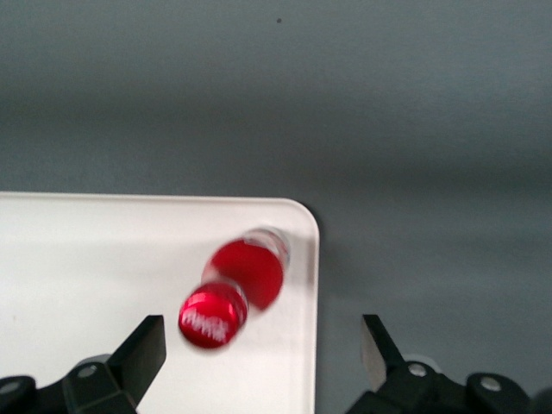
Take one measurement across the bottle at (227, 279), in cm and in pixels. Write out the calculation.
Physical size ≈ 4.6 cm
Endpoints: (208, 261), (257, 309)
Size in pixels = √((257 − 208)² + (309 − 261)²) = 69 px
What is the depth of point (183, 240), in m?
0.321
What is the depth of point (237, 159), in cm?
32.0
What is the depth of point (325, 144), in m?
0.317
